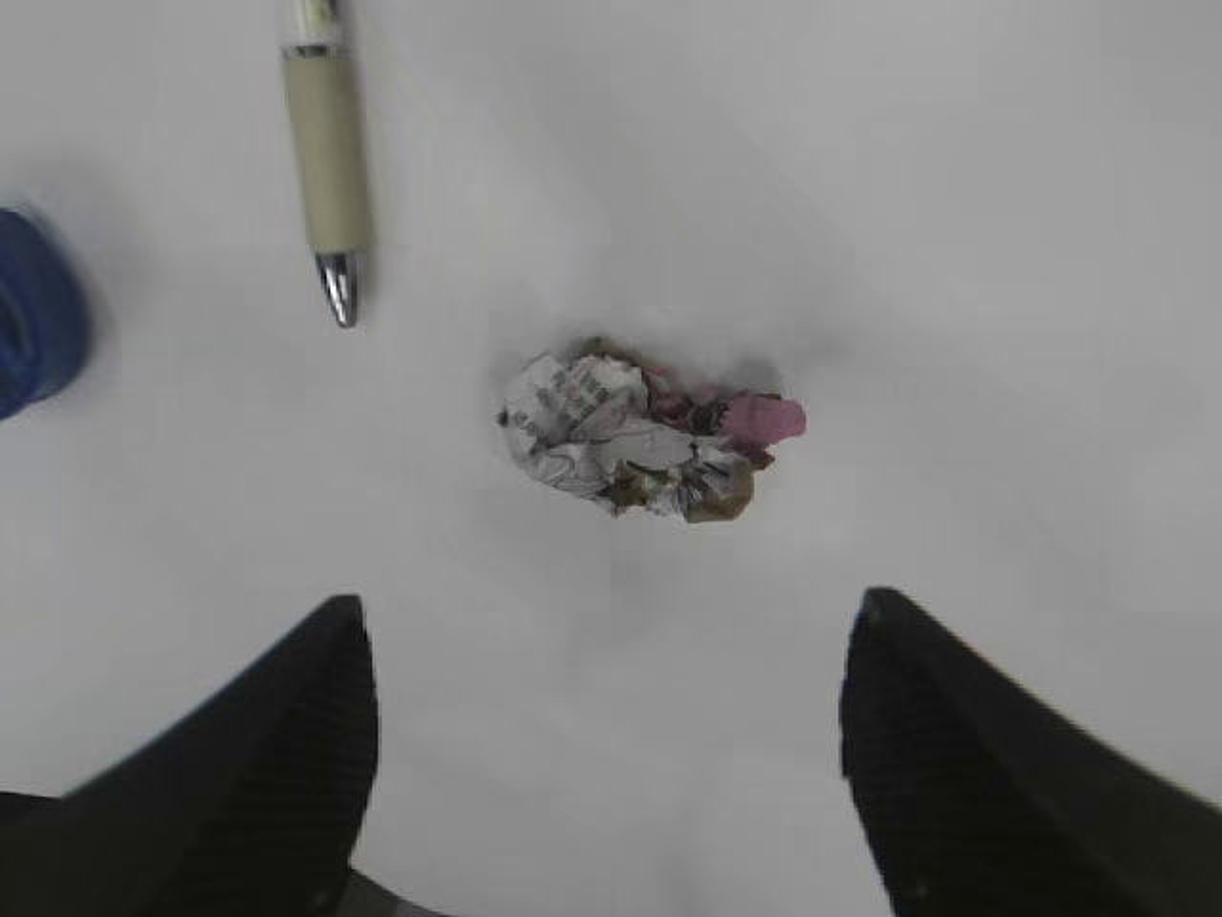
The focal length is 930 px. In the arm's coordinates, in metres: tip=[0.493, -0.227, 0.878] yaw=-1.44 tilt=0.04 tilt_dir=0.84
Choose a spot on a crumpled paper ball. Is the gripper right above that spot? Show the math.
Crumpled paper ball: pixel (642, 434)
Going straight down, the gripper lands at: (608, 394)
Offset right in the image ≈ 0.007 m
Offset up in the image ≈ -0.007 m
Image right, in the arm's axes = (cos(yaw), sin(yaw)) = (cos(-1.44), sin(-1.44)) = (0.130, -0.991)
Image up, in the arm's axes = (-sin(yaw), cos(yaw)) = (0.991, 0.130)
Move = offset right · image right + offset up · image up = 0.007 · (0.130, -0.991) + (-0.007) · (0.991, 0.130) = (-0.006, -0.008) m
New position = tip + move = (0.493, -0.227) + (-0.006, -0.008) = (0.487, -0.235) m
Distance to move = √((-0.006)² + (-0.008)²) = 0.010 m
Lined up (within 0.02 m)? 0.010 < 0.02, so yes
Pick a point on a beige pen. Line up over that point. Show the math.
Beige pen: pixel (321, 165)
Going straight down, the gripper lands at: (608, 394)
Offset right in the image ≈ -0.057 m
Offset up in the image ≈ 0.045 m
Image right, in the arm's axes = (cos(yaw), sin(yaw)) = (cos(-1.44), sin(-1.44)) = (0.130, -0.991)
Image up, in the arm's axes = (-sin(yaw), cos(yaw)) = (0.991, 0.130)
Move = offset right · image right + offset up · image up = -0.057 · (0.130, -0.991) + 0.045 · (0.991, 0.130) = (0.037, 0.062) m
New position = tip + move = (0.493, -0.227) + (0.037, 0.062) = (0.530, -0.165) m
Distance to move = √(0.037² + 0.062²) = 0.072 m
Lined up already (within 0.02 m)? 0.072 ≥ 0.02, so no
